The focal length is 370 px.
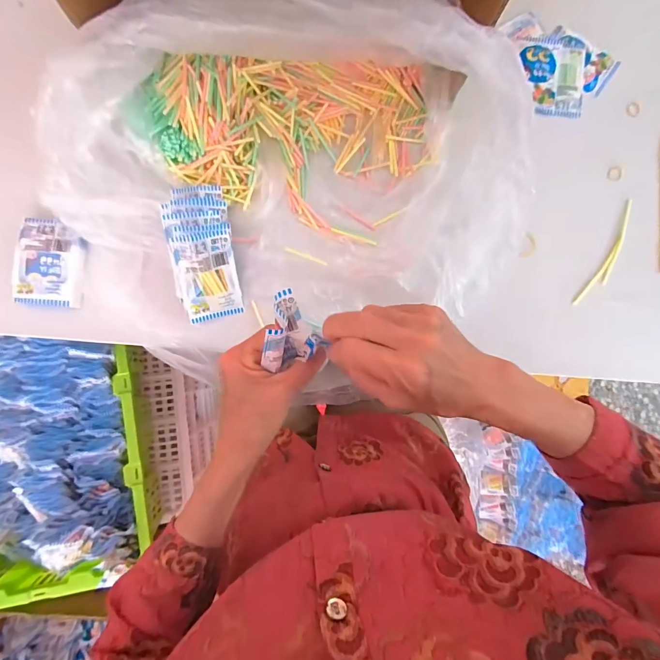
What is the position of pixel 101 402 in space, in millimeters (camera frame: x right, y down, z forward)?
(-392, 125, 634)

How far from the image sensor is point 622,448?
11.22 inches

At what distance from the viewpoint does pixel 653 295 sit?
51.3cm

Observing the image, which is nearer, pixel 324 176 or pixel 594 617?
pixel 594 617

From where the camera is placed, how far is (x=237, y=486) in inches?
12.32

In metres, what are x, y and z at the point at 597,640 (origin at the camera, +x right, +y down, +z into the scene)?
(0.145, 0.169, 0.200)

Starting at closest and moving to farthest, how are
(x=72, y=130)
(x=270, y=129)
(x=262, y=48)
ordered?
1. (x=262, y=48)
2. (x=72, y=130)
3. (x=270, y=129)

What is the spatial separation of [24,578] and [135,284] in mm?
552

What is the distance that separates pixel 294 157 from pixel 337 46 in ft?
0.49

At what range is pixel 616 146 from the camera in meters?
0.52

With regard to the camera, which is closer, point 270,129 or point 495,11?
point 495,11

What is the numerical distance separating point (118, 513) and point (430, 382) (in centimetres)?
62.2

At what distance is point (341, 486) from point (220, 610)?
0.15m

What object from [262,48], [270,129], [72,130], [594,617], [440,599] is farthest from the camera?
[270,129]

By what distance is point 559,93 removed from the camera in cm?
52.5

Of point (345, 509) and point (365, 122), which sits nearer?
point (345, 509)

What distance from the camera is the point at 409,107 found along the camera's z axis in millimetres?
505

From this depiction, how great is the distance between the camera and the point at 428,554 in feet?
0.89

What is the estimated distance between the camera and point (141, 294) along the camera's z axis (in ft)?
1.47

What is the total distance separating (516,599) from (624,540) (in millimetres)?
108

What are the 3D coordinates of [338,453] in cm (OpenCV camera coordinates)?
(1.1, 15.1, 45.1)

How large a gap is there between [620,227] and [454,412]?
454mm

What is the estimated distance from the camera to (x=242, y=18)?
341 millimetres
